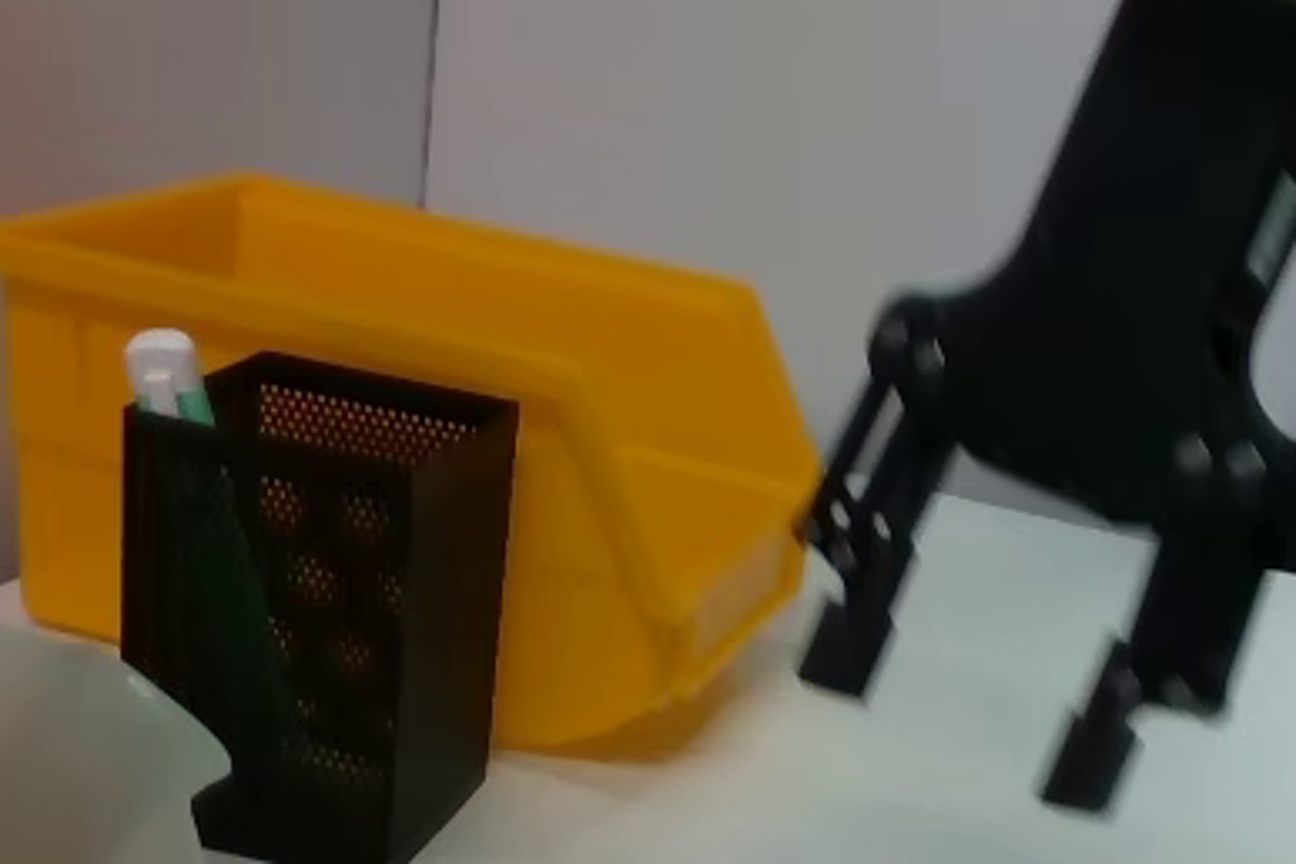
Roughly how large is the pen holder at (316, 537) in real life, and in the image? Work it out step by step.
Physical span: about 12.9 cm
Edge pixels: (283, 862), (325, 368)
Span in pixels = sqrt((325 - 283)^2 + (862 - 368)^2) = 496 px
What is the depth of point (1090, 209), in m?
0.361
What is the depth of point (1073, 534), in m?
0.849
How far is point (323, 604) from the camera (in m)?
0.477
